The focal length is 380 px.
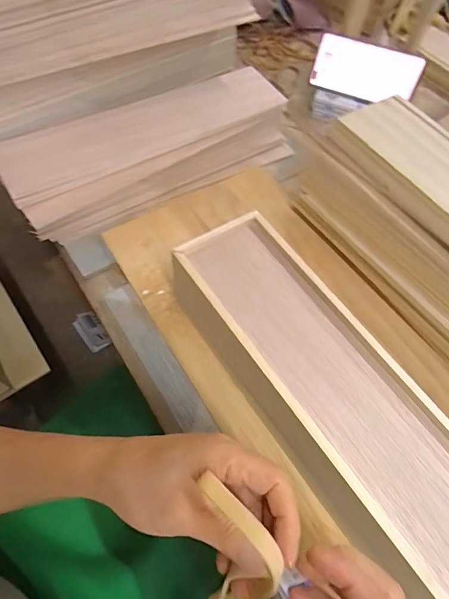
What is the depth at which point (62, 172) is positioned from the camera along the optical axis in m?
0.438

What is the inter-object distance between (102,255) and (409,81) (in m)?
0.535

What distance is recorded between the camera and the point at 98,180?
1.476 ft

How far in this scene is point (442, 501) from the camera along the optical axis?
284 mm

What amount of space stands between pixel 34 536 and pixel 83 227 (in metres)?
0.338

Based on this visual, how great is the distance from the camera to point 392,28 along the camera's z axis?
0.792 metres

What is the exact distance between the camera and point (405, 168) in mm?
394

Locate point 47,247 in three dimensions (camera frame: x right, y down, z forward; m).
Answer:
(-0.574, -0.169, 1.237)

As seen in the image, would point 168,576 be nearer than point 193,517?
No

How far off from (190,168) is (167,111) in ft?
0.248

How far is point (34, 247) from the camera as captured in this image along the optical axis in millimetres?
1232

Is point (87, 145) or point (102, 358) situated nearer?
point (87, 145)

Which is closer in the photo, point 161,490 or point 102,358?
point 161,490

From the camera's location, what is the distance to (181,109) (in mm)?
506

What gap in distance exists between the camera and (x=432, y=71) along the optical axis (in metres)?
0.668

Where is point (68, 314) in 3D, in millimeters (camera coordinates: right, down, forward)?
(-489, 48, 1198)

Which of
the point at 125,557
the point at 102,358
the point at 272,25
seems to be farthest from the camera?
the point at 102,358

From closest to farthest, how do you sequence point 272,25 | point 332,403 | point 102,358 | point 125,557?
point 332,403 < point 125,557 < point 272,25 < point 102,358

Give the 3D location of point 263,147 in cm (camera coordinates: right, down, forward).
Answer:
(6.0, -23.5, 58.9)

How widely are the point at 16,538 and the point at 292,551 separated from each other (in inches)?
10.81

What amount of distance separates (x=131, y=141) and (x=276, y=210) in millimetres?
224

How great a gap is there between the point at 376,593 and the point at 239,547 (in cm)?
7.2

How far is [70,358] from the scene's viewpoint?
1.149 metres
